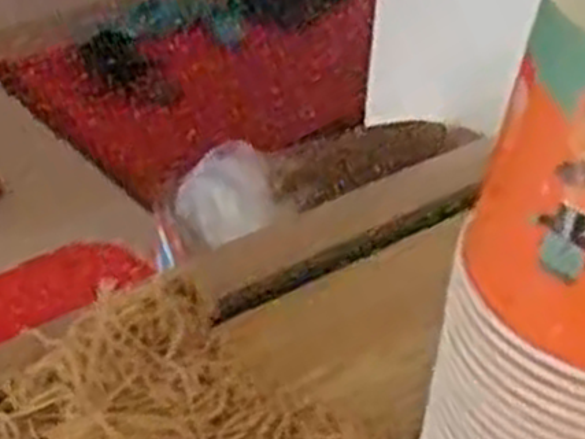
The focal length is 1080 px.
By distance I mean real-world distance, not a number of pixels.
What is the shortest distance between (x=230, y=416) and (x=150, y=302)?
0.103 meters

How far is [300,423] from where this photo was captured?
24.30 inches

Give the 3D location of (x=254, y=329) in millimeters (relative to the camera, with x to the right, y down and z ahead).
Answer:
(-25, 72, 701)

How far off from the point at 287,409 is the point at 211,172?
0.619 m

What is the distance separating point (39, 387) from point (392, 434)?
21.0 centimetres

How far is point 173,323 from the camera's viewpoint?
67.0 centimetres

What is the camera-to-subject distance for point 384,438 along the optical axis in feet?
2.028

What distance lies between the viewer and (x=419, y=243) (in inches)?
30.66

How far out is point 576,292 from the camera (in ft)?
1.453

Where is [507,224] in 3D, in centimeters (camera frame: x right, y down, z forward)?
(9.0, 0.2, 46.1)

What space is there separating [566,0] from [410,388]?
29.0cm

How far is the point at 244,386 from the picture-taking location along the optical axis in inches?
25.16

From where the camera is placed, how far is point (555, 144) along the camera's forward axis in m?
0.432

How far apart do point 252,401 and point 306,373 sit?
1.76 inches

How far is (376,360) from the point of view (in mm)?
687

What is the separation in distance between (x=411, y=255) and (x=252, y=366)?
171 millimetres

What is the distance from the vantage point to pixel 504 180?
456 mm

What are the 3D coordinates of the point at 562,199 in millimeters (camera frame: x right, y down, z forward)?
(107, -7, 435)
